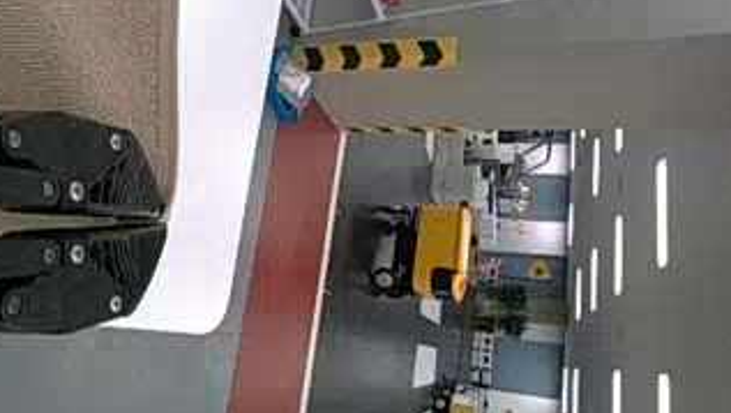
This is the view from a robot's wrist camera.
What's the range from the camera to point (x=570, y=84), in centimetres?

234.7

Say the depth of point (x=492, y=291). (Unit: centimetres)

1432.0

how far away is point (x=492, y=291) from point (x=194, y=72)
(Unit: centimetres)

1458.0

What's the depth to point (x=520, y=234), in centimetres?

1423.6

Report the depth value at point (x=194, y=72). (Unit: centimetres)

44.9

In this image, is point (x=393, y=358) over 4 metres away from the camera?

Yes

